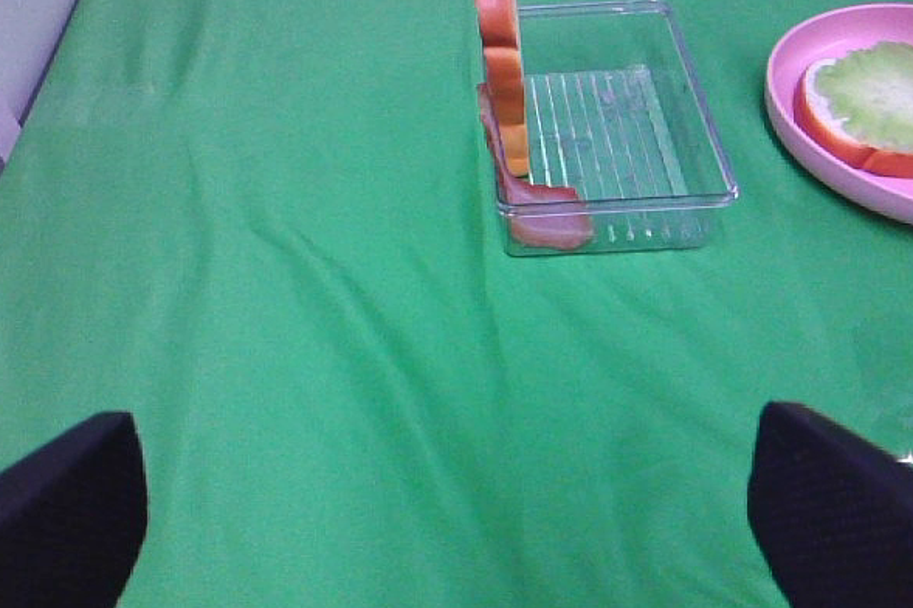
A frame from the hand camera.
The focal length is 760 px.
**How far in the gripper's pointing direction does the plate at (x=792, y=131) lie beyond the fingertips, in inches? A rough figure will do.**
15

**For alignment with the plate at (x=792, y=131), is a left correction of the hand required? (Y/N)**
N

